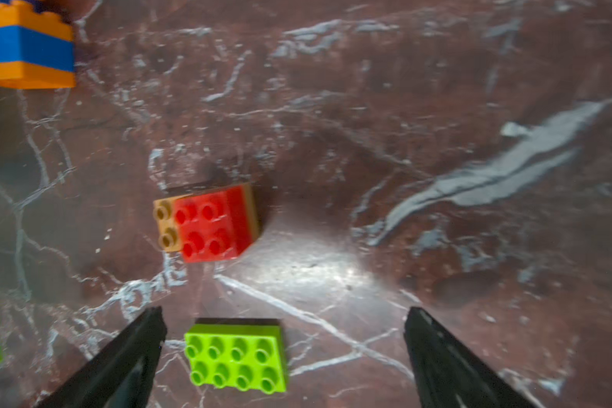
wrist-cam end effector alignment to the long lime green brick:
Left 28mm, down 73mm
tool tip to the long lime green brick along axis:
30mm
